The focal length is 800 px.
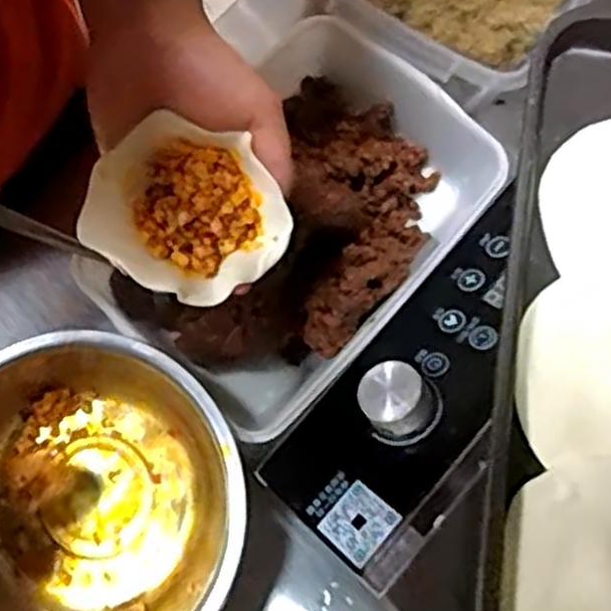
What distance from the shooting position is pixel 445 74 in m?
0.581

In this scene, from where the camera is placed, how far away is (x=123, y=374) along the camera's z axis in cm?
58.9

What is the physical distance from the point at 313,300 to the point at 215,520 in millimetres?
170

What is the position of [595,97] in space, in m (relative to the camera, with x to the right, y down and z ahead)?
(0.156, -0.117, 0.449)

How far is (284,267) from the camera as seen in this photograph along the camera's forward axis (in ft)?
1.730

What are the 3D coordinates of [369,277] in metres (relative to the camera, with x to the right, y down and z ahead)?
(0.041, -0.023, 0.564)

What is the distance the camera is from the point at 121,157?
404mm

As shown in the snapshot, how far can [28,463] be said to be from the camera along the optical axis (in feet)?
1.916

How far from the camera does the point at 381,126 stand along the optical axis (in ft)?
2.053

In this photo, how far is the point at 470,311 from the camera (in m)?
0.521

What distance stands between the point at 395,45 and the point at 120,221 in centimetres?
27.8

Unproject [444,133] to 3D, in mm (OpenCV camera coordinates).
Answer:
(102, -133, 608)

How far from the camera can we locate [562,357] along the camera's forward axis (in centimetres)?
42.4

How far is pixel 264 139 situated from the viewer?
0.391 meters

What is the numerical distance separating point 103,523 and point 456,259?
30.9 centimetres

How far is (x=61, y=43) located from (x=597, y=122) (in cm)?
34.8
